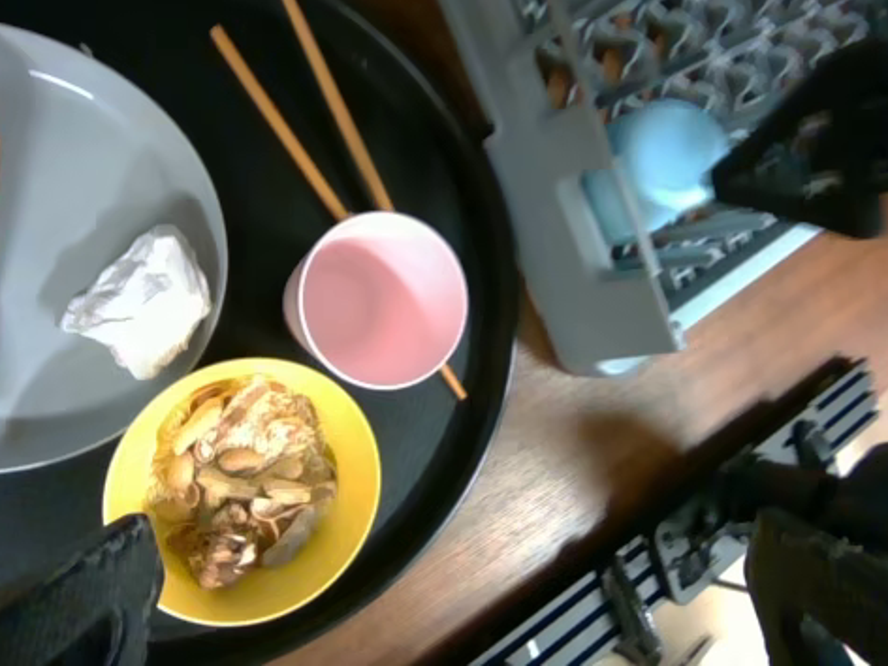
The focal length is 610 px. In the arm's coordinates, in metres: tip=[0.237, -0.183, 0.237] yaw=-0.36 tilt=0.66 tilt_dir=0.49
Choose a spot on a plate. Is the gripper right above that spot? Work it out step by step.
Plate: at (104, 177)
Spot straight below the gripper: (242, 408)
Offset right in the image ≈ -0.062 m
Offset up in the image ≈ 0.109 m
Image right, in the arm's axes = (cos(yaw), sin(yaw)) = (cos(-0.36), sin(-0.36)) = (0.936, -0.352)
Image up, in the arm's axes = (-sin(yaw), cos(yaw)) = (0.352, 0.936)
Move = offset right × image right + offset up × image up = -0.062 × (0.936, -0.352) + 0.109 × (0.352, 0.936) = (-0.020, 0.124) m
Goal = tip + move = (0.237, -0.183) + (-0.020, 0.124) = (0.217, -0.059) m
Distance to move = √((-0.020)² + 0.124²) = 0.126 m
Lined up (within 0.02 m)? 0.126 ≥ 0.02, so no
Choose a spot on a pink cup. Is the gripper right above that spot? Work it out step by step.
Pink cup: at (375, 301)
Spot straight below the gripper: (242, 408)
Offset right in the image ≈ 0.057 m
Offset up in the image ≈ 0.053 m
Image right, in the arm's axes = (cos(yaw), sin(yaw)) = (cos(-0.36), sin(-0.36)) = (0.936, -0.352)
Image up, in the arm's axes = (-sin(yaw), cos(yaw)) = (0.352, 0.936)
Move = offset right × image right + offset up × image up = 0.057 × (0.936, -0.352) + 0.053 × (0.352, 0.936) = (0.072, 0.030) m
Goal = tip + move = (0.237, -0.183) + (0.072, 0.030) = (0.309, -0.153) m
Distance to move = √(0.072² + 0.030²) = 0.078 m
Lined up (within 0.02 m)? 0.078 ≥ 0.02, so no
